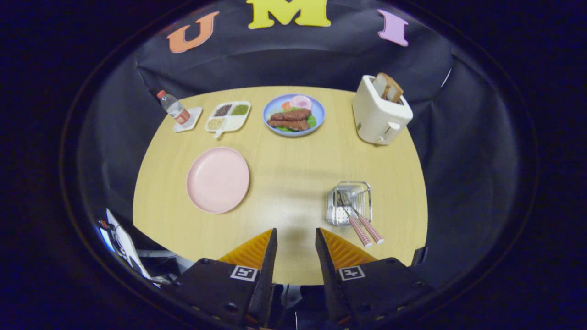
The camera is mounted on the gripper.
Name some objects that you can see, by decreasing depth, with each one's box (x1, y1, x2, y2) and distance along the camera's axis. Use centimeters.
blue plate: [262, 94, 325, 137], 47.9 cm
white coaster: [173, 107, 202, 132], 47.8 cm
white divided sauce dish: [205, 101, 251, 139], 45.0 cm
grilled meat: [270, 109, 311, 121], 43.1 cm
grilled meat: [267, 119, 310, 131], 41.7 cm
pink plate: [186, 147, 249, 214], 37.4 cm
wire metal basket: [326, 181, 372, 227], 35.0 cm
white toaster: [352, 75, 413, 145], 32.9 cm
bread slice: [373, 72, 403, 103], 30.2 cm
fork with checkered handle: [343, 207, 373, 248], 19.0 cm

